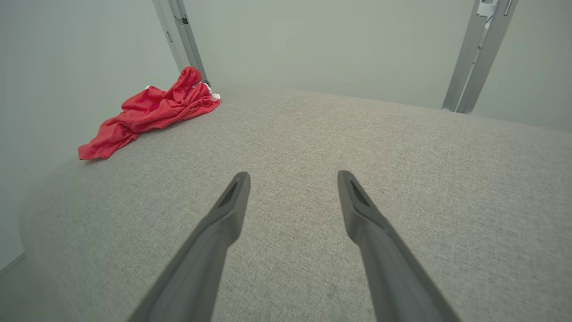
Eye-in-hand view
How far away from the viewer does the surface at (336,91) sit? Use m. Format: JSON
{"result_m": 0.748}
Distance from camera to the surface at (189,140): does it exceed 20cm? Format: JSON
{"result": true}
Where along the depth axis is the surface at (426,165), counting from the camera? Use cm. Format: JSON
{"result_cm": 24.3}
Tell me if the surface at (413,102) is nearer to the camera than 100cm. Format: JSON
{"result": true}
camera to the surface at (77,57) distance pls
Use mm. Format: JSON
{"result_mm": 605}
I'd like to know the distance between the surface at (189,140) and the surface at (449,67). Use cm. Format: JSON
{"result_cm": 63.7}
